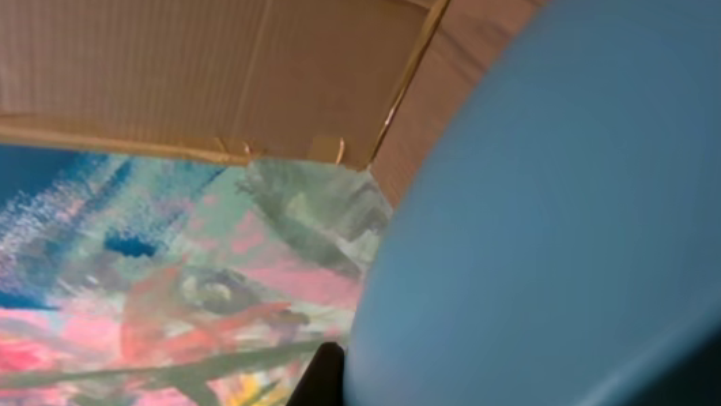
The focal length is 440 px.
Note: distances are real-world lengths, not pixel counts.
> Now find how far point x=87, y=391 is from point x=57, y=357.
11.1 cm.
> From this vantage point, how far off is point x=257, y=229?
60.2 cm.
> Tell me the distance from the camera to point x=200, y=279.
62.5 cm.
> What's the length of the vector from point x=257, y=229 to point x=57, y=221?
22.9 cm.
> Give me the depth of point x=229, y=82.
44.7 cm.
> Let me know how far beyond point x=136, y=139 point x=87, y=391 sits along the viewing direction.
25.2 cm.
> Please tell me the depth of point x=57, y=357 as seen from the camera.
62.6 cm.
